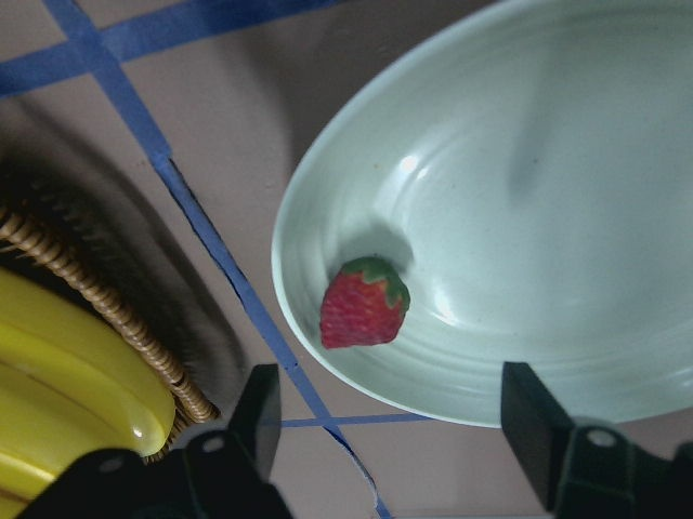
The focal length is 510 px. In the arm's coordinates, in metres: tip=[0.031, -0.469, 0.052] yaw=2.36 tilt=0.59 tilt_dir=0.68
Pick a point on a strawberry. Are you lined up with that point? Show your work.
Strawberry: pixel (364, 307)
Where the gripper would land: (393, 294)
Offset right in the picture ≈ -0.011 m
Offset up in the picture ≈ -0.002 m
Picture right, in the arm's axes = (cos(yaw), sin(yaw)) = (cos(2.36), sin(2.36)) = (-0.710, 0.704)
Picture up, in the arm's axes = (-sin(yaw), cos(yaw)) = (-0.704, -0.710)
Move = offset right × picture right + offset up × picture up = -0.011 × (-0.710, 0.704) + (-0.002) × (-0.704, -0.710) = (0.009, -0.006) m
New position = tip + move = (0.031, -0.469) + (0.009, -0.006) = (0.040, -0.475) m
Length of the move = √(0.009² + (-0.006)²) = 0.011 m
Lined up (within 0.02 m)? 0.011 < 0.02, so yes
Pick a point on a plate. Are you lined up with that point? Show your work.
Plate: pixel (513, 162)
Where the gripper would land: (393, 294)
Offset right in the picture ≈ 0.034 m
Offset up in the picture ≈ 0.052 m
Picture right, in the arm's axes = (cos(yaw), sin(yaw)) = (cos(2.36), sin(2.36)) = (-0.710, 0.704)
Picture up, in the arm's axes = (-sin(yaw), cos(yaw)) = (-0.704, -0.710)
Move = offset right × picture right + offset up × picture up = 0.034 × (-0.710, 0.704) + 0.052 × (-0.704, -0.710) = (-0.061, -0.013) m
New position = tip + move = (0.031, -0.469) + (-0.061, -0.013) = (-0.030, -0.482) m
Length of the move = √((-0.061)² + (-0.013)²) = 0.062 m
Lined up (within 0.02 m)? 0.062 ≥ 0.02, so no
